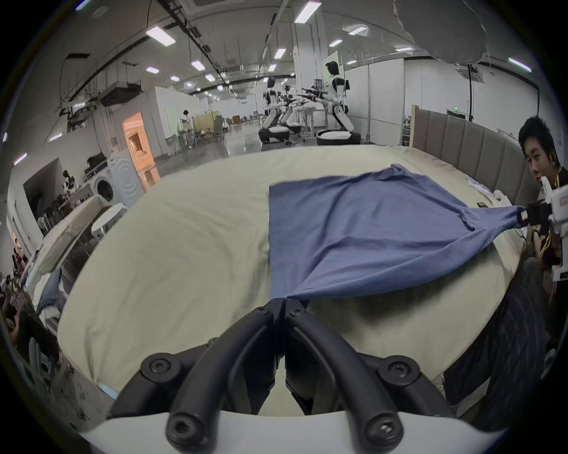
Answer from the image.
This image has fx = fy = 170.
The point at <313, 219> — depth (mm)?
361
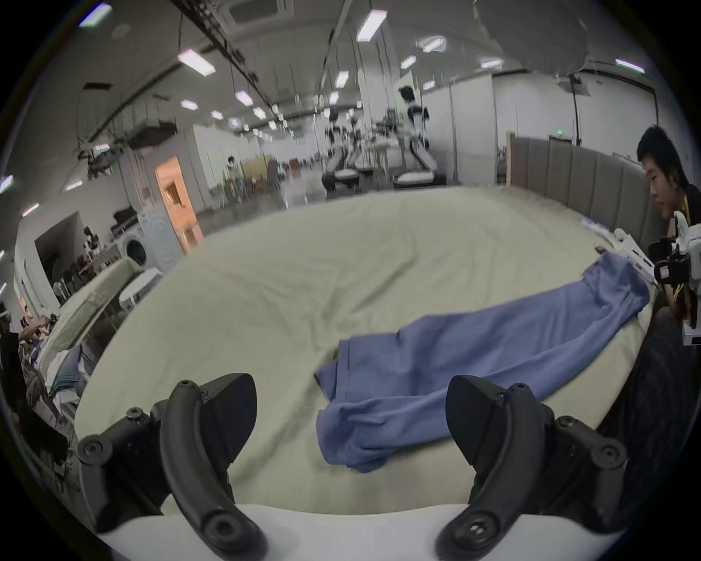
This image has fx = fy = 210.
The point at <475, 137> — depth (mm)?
2226
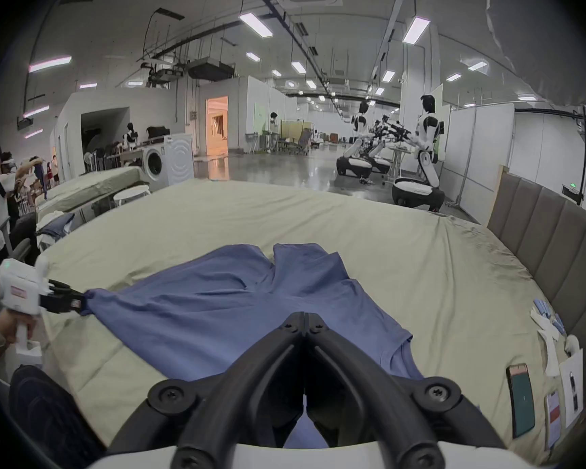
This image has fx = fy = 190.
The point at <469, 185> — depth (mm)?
2147
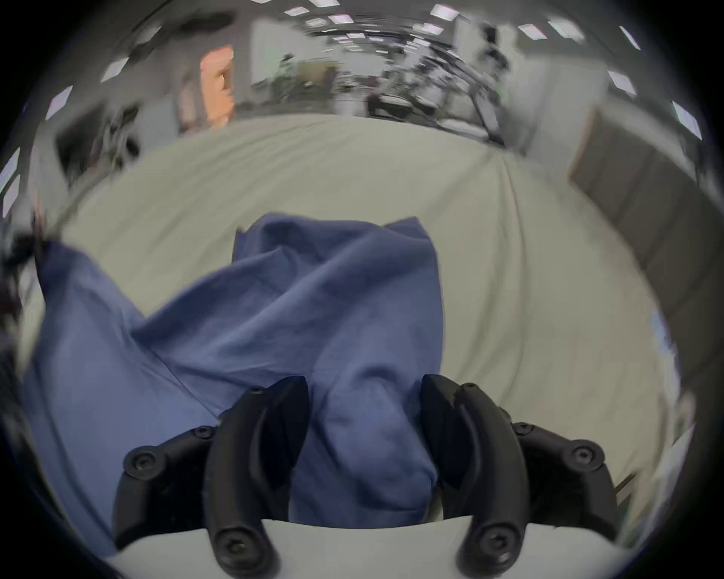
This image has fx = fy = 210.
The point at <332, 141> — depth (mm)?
309
